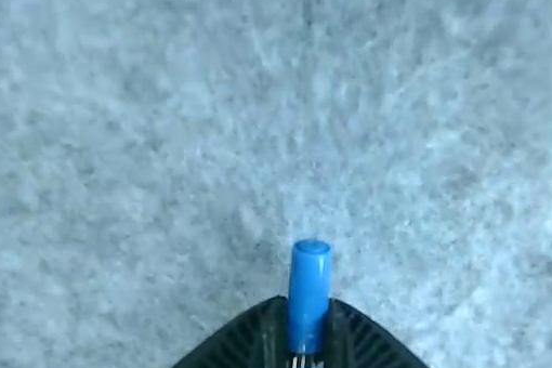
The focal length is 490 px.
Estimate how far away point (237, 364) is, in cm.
10.0
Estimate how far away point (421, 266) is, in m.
0.128
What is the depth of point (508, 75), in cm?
10.9
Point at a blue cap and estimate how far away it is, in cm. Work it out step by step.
Position in the image: (312, 255)
Edge pixels: (305, 352), (313, 239)
Span in the image = sqrt((313 - 305)^2 + (352 - 239)^2) = 113 px
Real span: about 2.7 cm
Distance from the camera = focal length * real span / span in the image = 490 * 2.7 / 113 = 11.7 cm
